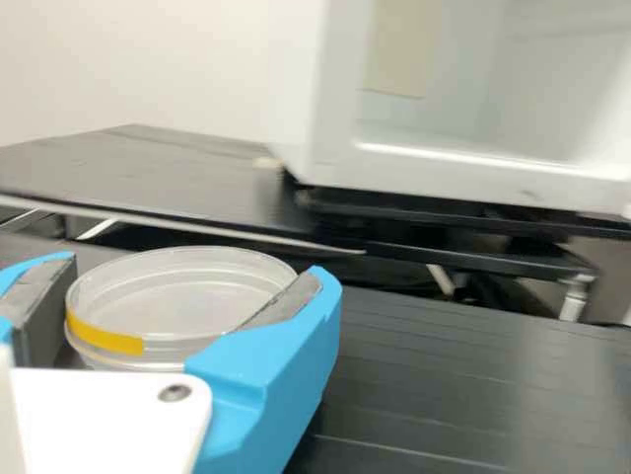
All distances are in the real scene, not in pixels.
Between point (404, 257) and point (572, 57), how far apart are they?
0.955 ft

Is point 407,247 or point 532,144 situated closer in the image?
point 407,247

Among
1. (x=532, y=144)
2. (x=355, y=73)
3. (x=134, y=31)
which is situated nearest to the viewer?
(x=355, y=73)

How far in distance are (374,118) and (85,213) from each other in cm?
40.6

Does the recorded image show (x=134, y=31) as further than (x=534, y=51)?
Yes

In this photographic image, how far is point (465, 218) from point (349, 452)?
0.26 meters

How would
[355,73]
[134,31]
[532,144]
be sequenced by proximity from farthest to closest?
1. [134,31]
2. [532,144]
3. [355,73]

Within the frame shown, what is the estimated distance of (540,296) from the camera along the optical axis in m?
0.38

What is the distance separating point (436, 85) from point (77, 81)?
2.011 ft

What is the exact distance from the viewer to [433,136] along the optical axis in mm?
623

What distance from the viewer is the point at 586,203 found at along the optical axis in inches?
15.34

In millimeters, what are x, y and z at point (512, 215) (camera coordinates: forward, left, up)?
(392, -173, 18)

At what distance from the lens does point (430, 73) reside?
0.61 m

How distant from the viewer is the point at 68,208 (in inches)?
14.19

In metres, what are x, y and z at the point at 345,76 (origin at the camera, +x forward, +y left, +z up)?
(0.328, -0.022, 0.117)

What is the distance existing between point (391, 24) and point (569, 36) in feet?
0.69

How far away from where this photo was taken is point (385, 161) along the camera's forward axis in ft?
1.16

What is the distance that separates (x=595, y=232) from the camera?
1.305ft

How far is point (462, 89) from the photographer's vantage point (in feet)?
2.04

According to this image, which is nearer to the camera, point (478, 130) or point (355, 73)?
point (355, 73)

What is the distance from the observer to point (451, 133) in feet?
2.10

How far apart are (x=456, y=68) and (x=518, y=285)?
356mm

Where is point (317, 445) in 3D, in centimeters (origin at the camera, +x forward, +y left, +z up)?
(15.8, -0.1, -7.4)
